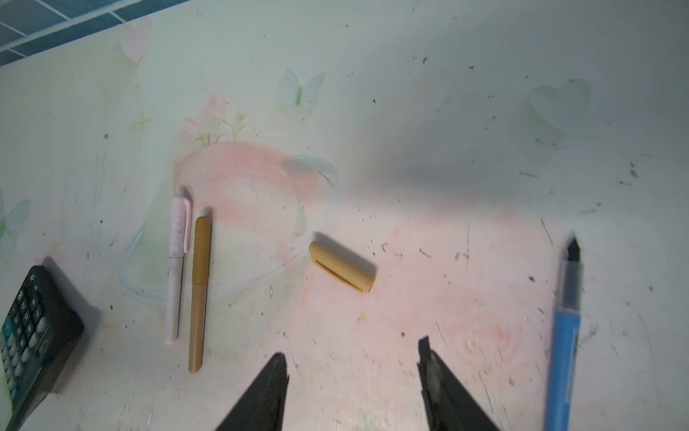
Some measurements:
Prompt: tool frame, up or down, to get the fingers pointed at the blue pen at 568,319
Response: Shift down.

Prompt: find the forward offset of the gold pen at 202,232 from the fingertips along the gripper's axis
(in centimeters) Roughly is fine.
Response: Close to 14 cm.

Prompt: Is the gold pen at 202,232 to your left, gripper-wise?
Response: yes

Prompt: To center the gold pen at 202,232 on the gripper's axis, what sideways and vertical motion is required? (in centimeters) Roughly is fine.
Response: It's 14 cm to the left and 2 cm down in the gripper's frame.

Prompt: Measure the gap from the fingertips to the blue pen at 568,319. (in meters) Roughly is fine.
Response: About 0.14 m from the blue pen at 568,319.

